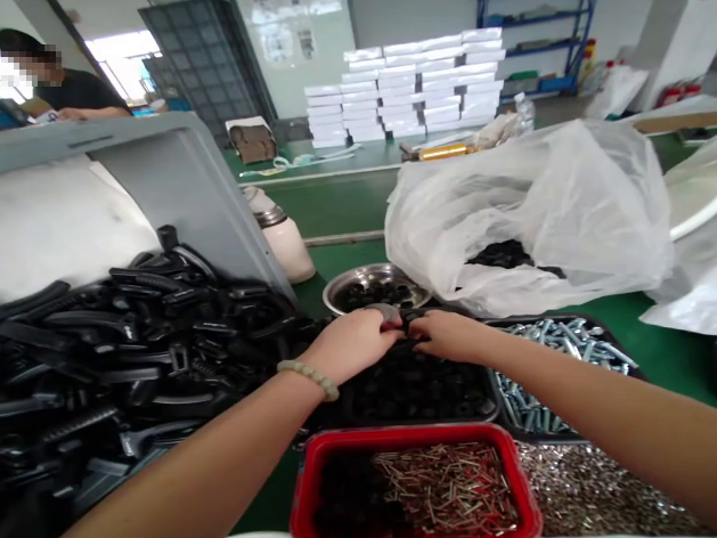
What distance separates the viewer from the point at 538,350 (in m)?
0.289

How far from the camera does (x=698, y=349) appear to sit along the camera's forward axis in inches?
16.62

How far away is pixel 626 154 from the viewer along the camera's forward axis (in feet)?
1.548

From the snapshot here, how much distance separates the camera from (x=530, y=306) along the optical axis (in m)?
0.425

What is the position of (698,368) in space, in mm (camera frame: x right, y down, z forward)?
(429, 166, 402)

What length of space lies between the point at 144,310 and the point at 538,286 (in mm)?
497

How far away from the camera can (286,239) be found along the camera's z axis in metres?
0.675

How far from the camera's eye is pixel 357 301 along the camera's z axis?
638 mm

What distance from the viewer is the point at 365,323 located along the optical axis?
0.337 meters

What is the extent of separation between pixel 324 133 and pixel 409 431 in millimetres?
2067

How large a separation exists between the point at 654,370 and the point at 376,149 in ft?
6.399

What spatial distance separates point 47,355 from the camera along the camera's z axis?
38.8 cm

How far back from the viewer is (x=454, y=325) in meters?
0.362

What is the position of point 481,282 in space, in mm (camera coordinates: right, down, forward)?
(155, 25, 438)

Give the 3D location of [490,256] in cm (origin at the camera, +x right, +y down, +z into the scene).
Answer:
(23.2, -2.6, 61.5)

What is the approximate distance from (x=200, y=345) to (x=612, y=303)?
2.093 ft

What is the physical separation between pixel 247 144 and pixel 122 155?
1558 millimetres

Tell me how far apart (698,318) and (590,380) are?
0.849 ft
